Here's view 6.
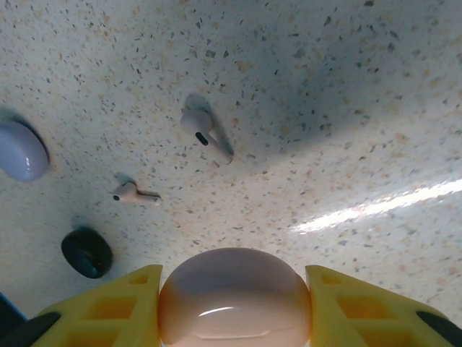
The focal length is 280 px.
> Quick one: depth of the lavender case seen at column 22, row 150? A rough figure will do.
0.20 meters
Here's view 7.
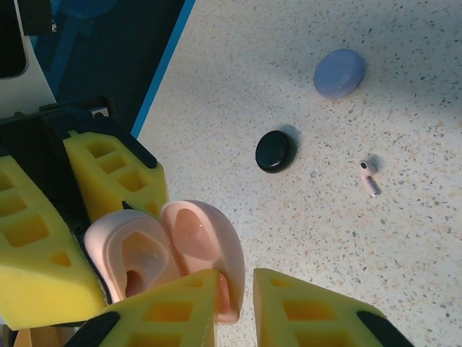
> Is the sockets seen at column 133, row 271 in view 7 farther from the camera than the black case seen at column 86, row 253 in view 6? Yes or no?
no
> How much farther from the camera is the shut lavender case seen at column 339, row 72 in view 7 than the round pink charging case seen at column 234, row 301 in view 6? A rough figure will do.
0.20 meters
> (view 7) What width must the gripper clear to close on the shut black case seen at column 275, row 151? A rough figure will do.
0.05 meters
